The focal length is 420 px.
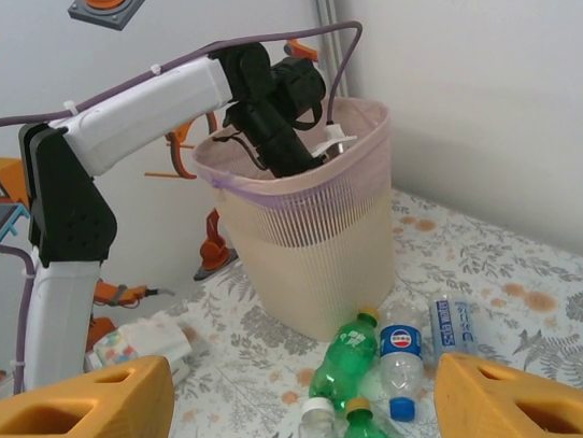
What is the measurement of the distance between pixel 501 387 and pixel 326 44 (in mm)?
928

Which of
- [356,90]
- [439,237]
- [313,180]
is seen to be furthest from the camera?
[356,90]

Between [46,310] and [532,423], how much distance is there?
455mm

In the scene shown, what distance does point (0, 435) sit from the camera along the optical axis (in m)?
0.06

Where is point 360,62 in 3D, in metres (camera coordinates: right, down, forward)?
(0.156, -0.350, 0.947)

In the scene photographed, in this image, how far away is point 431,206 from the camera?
883 millimetres

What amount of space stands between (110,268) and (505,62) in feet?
2.56

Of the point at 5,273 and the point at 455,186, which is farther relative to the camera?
the point at 455,186

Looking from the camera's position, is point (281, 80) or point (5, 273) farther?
point (5, 273)

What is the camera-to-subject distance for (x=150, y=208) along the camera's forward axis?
81.4cm

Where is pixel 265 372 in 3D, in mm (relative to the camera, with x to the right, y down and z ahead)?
(-39, 230, 631)

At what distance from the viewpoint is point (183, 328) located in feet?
2.46

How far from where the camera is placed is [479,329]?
604mm

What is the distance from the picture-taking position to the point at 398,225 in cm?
85.7

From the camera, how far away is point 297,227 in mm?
520

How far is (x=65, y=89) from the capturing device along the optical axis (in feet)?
2.19

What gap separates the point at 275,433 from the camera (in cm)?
54.8

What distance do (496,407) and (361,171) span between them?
47.5cm

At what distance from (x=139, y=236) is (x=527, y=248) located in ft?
2.32

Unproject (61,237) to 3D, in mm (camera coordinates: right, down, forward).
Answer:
(-216, 17, 401)

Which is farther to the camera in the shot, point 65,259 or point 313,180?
point 313,180

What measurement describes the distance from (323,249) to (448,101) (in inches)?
17.85

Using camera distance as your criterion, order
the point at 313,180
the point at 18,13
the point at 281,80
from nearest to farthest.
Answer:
the point at 313,180, the point at 281,80, the point at 18,13
